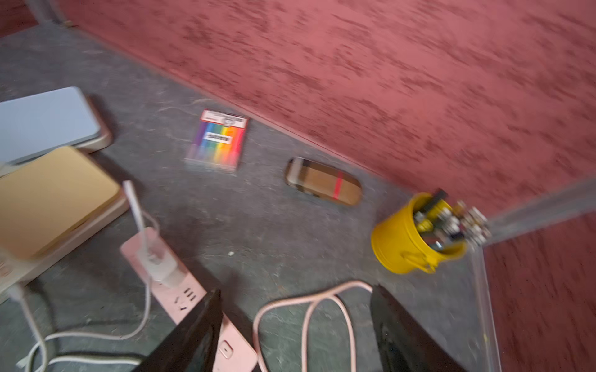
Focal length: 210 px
The gripper backs away from the white charger by moving to the right.
Moving the plaid case at (322, 181) over to the white charger requires a horizontal shift in the frame to the left.
Compared with the white charger, the plaid case at (322, 181) is, in distance from the camera, farther.
The white charger is the target; the vertical direction the plaid case at (322, 181) needs to travel in the image is down.
